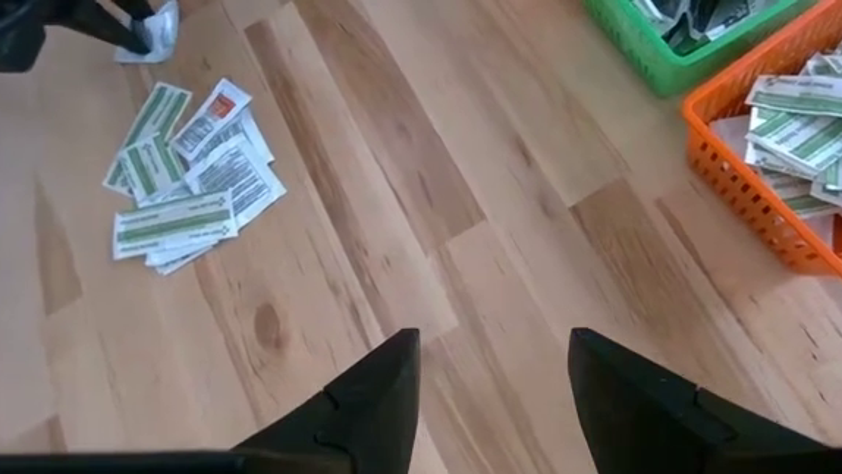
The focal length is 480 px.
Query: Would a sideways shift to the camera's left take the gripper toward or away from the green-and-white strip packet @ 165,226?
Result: toward
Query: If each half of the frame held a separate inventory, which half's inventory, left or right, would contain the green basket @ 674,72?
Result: right
